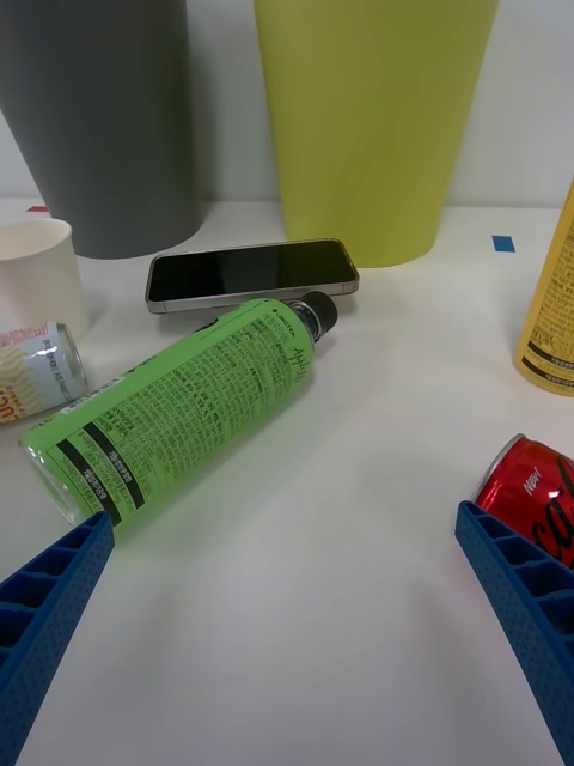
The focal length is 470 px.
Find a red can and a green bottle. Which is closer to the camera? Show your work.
Red can: at (533, 485), depth ≈ 19.1 cm
Green bottle: at (179, 413), depth ≈ 22.9 cm
Depths: 19.1 < 22.9
Closer: red can
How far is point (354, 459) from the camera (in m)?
0.269
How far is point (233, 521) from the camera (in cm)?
24.2
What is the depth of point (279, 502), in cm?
24.9
